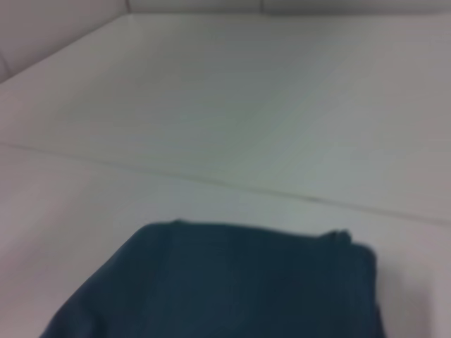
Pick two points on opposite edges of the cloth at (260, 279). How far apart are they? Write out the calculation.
Physical size ≈ 22.5 cm
Edge pixels: (89, 279), (375, 279)
Apparent size = 375 − 89 = 286 px
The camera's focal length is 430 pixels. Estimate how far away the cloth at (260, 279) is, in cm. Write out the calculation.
Depth = focal length × physical size ÷ apparent size = 430 × 22.5 ÷ 286 = 33.8 cm
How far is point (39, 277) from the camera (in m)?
0.402
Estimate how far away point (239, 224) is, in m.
0.416
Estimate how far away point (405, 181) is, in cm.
42.8
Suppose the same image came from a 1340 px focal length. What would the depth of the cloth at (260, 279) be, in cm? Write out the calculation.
Depth = focal length × physical size ÷ apparent size = 1340 × 22.5 ÷ 286 = 105.4 cm
